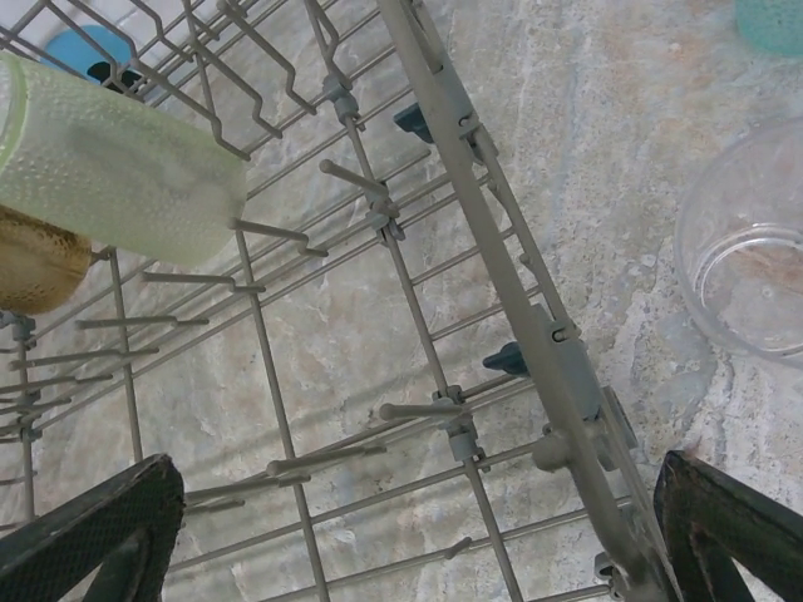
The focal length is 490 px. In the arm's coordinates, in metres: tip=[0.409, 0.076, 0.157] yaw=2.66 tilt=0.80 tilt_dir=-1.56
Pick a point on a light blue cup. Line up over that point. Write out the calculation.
Light blue cup: at (772, 23)
Going straight down, the gripper lands at: (557, 443)
Gap right in the image ≈ 0.101 m
Gap up in the image ≈ 0.167 m
Image right, in the arm's axes = (cos(yaw), sin(yaw)) = (cos(2.66), sin(2.66)) = (-0.886, 0.463)
Image up, in the arm's axes = (-sin(yaw), cos(yaw)) = (-0.463, -0.886)
Move = gap right × image right + gap up × image up = 0.101 × (-0.886, 0.463) + 0.167 × (-0.463, -0.886) = (-0.167, -0.101) m
Target = tip + move = (0.409, 0.076) + (-0.167, -0.101) = (0.242, -0.025) m
Length of the move = √((-0.167)² + (-0.101)²) = 0.195 m
Lined up already (within 0.02 m)? 0.195 ≥ 0.02, so no
